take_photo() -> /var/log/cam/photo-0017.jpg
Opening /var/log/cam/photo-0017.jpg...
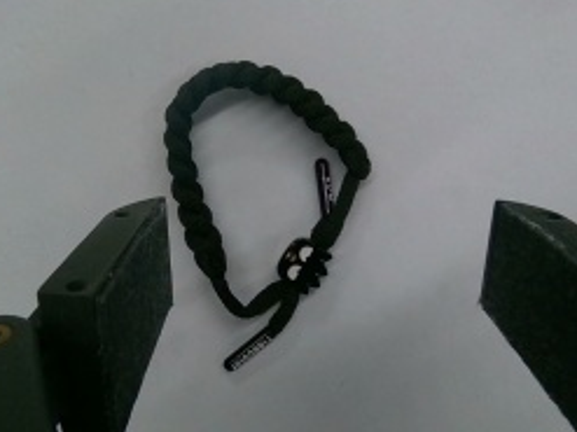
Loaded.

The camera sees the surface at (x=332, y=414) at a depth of 5.9 in.
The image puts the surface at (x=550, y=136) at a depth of 6.1 in.
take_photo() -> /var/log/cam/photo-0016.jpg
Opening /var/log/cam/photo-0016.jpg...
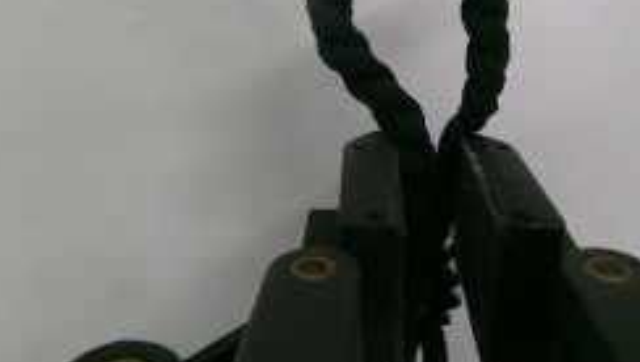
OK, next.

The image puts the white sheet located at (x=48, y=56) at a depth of 5.2 in.
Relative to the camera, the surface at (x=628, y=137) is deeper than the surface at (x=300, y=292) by 2.9 in.
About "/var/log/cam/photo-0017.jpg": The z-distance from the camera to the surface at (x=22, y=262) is 6.1 in.
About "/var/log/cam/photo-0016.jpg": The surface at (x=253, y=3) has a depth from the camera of 5.3 in.
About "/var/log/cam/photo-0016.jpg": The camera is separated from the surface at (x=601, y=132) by 5.6 in.
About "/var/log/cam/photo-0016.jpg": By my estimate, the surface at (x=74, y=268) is 5.3 in from the camera.
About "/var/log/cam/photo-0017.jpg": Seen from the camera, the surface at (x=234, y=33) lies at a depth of 6.3 in.
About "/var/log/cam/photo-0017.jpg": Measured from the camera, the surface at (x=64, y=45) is 6.3 in away.
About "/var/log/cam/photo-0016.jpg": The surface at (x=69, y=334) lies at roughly 5.3 in from the camera.
